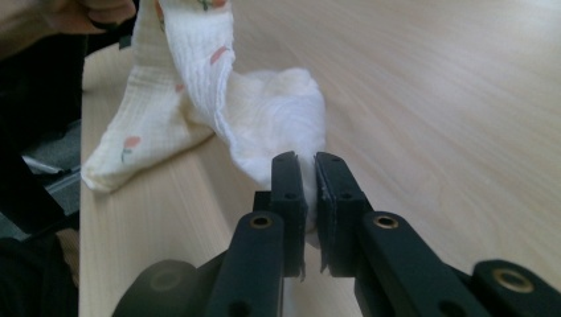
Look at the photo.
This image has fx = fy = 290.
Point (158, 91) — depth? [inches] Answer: Around 10.9 inches.
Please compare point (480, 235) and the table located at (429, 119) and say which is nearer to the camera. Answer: Point (480, 235).
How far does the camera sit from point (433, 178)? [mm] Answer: Around 202 millimetres.
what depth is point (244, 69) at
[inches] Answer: Around 13.8 inches.
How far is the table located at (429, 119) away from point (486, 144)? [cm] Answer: Around 4.5 centimetres.
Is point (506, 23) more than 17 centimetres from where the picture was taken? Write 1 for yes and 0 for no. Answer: 1
